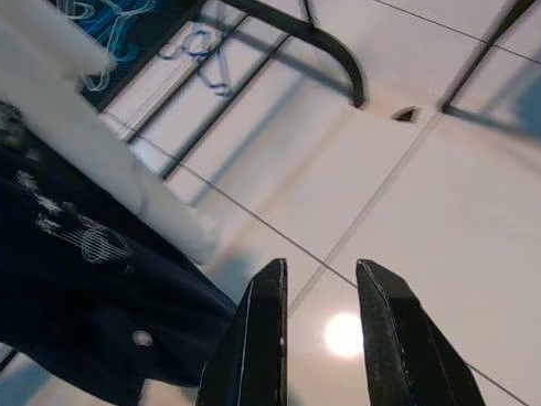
what's the real distance the surface at x=264, y=81 to the surface at x=237, y=369

Roughly 962 mm.

Find the distance between the surface at x=237, y=369 and the camera.

Roughly 72 mm.

Distance of the surface at x=266, y=344 relative to the surface at x=497, y=371?

Roughly 696 mm.

